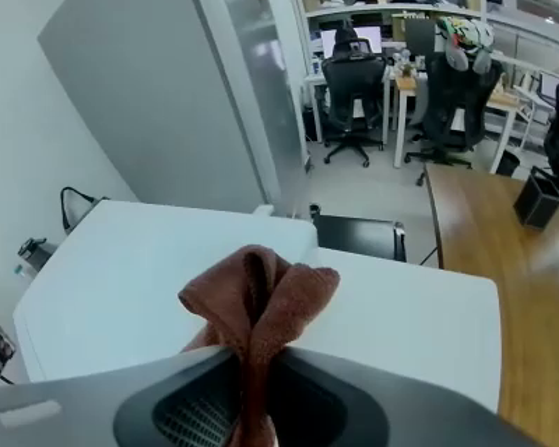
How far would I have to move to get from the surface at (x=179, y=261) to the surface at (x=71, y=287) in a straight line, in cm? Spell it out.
nineteen centimetres

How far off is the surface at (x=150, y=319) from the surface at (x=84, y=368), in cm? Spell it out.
nine centimetres

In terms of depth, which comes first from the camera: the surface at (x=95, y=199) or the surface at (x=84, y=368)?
the surface at (x=84, y=368)

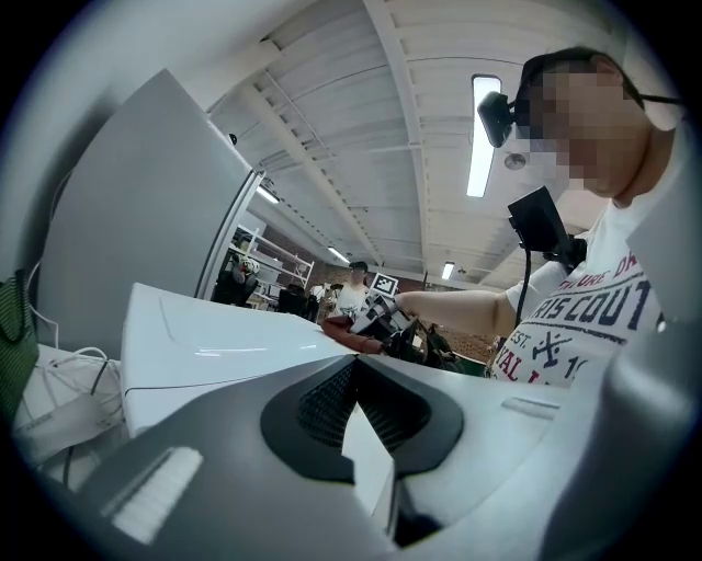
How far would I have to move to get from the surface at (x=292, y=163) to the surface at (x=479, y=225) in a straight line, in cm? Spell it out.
three hundred twenty-seven centimetres

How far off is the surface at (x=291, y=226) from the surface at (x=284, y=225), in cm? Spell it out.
nineteen centimetres

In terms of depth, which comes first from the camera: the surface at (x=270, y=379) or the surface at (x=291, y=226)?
the surface at (x=270, y=379)

